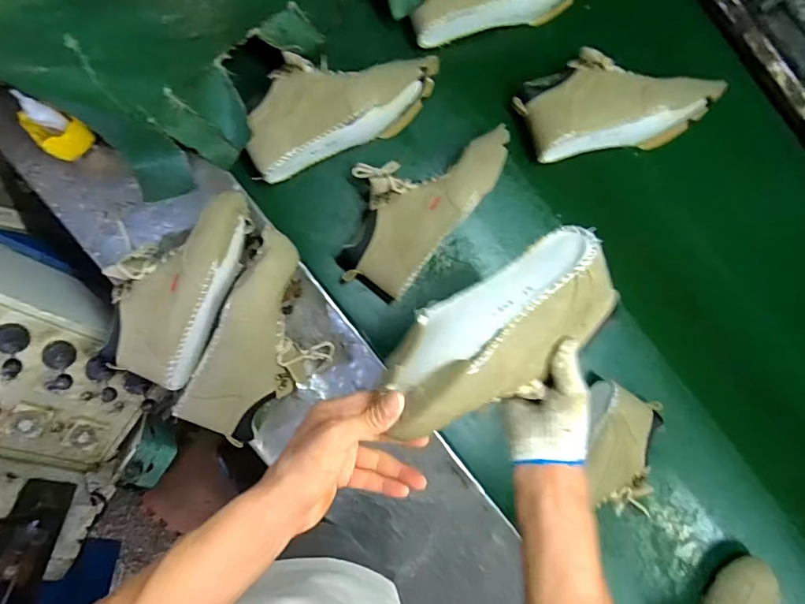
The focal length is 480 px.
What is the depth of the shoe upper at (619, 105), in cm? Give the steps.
Opposite edges: (516, 112), (727, 83)
Physical size ≈ 32.8 cm
Apparent size = √((727 − 516)² + (112 − 83)²) = 213 px
Depth = focal length × physical size ÷ apparent size = 480 × 32.8 ÷ 213 = 73.9 cm
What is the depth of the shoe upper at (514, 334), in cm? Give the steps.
Opposite edges: (387, 431), (616, 291)
Physical size ≈ 25.8 cm
Apparent size = √((616 − 387)² + (431 − 291)²) = 268 px
Depth = focal length × physical size ÷ apparent size = 480 × 25.8 ÷ 268 = 46.2 cm
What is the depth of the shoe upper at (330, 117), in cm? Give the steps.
Opposite edges: (248, 115), (416, 115)
Physical size ≈ 24.4 cm
Apparent size = 416 − 248 = 168 px
Depth = focal length × physical size ÷ apparent size = 480 × 24.4 ÷ 168 = 69.7 cm
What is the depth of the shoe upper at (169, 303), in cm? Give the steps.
Opposite edges: (236, 191), (150, 382)
Physical size ≈ 27.9 cm
Apparent size = √((236 − 150)² + (382 − 191)²) = 209 px
Depth = focal length × physical size ÷ apparent size = 480 × 27.9 ÷ 209 = 64.1 cm
